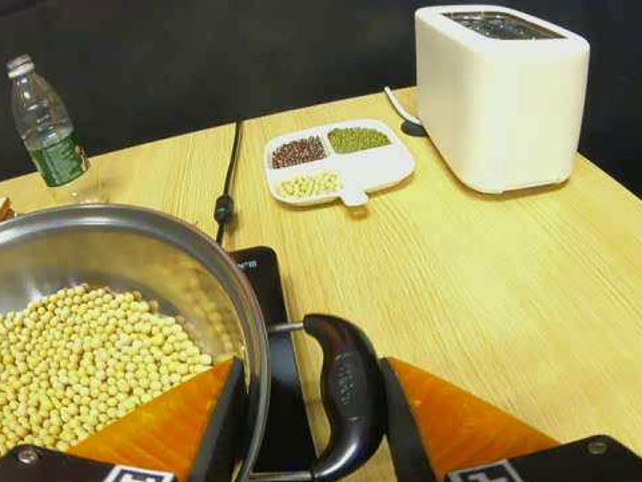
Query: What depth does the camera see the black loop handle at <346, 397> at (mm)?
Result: Approx. 125 millimeters.
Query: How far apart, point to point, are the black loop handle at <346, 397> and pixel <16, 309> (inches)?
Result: Approx. 8.8 inches.
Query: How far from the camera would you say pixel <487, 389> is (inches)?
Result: Approx. 8.7 inches.
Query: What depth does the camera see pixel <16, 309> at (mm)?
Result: Approx. 221 millimeters.
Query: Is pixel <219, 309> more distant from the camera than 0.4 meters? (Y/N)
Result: N.
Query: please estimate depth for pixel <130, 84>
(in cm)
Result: Approx. 53.2 centimeters.
